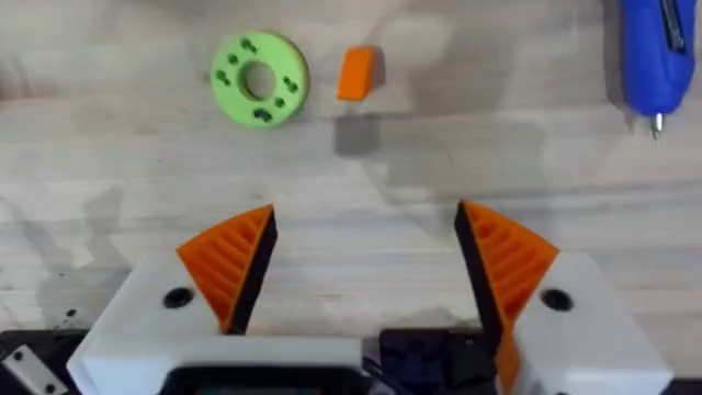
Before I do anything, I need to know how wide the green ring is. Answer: 9.2 centimeters
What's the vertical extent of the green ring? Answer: 2.4 centimeters
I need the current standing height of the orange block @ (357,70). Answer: 9.2 centimeters
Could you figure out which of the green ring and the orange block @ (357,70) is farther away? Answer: the green ring
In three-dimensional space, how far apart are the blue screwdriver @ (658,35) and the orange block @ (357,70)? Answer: 23.4 centimeters
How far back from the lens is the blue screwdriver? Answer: 30.9 centimeters
